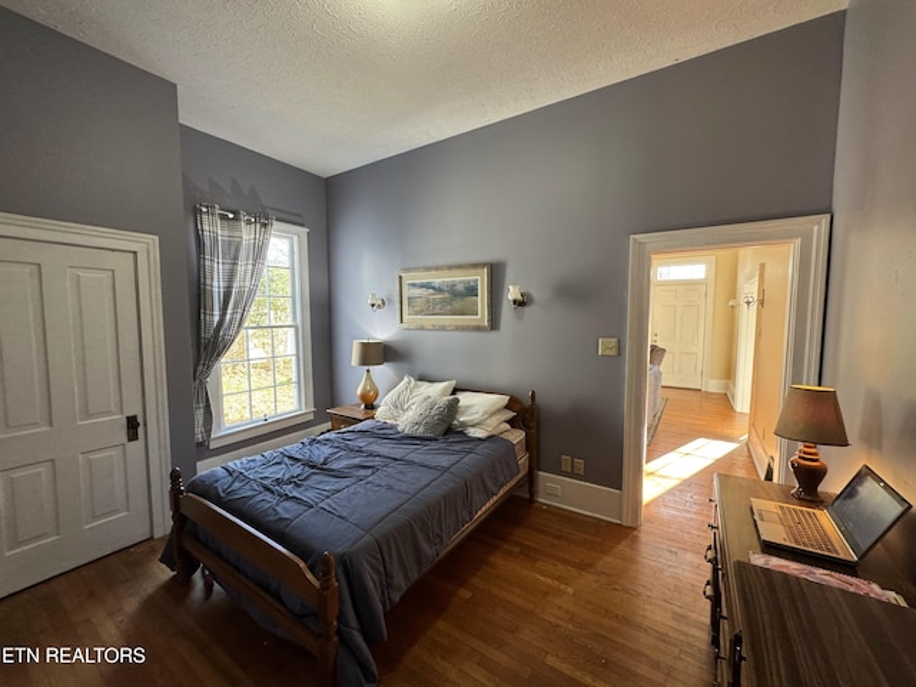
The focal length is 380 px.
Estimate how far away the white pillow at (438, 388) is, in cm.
336.5
